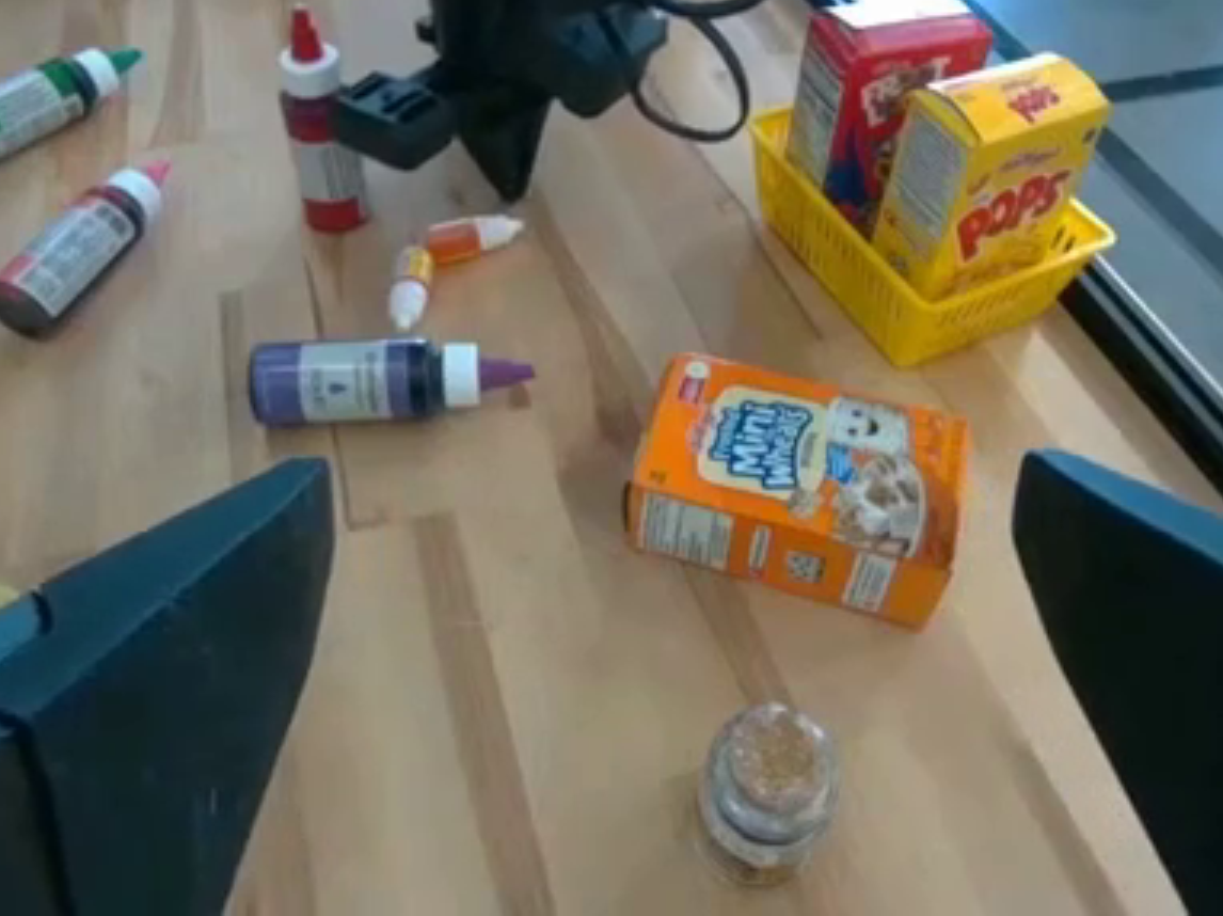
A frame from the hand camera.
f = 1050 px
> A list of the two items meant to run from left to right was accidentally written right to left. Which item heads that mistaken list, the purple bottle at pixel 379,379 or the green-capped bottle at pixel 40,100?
the purple bottle
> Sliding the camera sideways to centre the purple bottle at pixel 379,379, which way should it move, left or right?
left
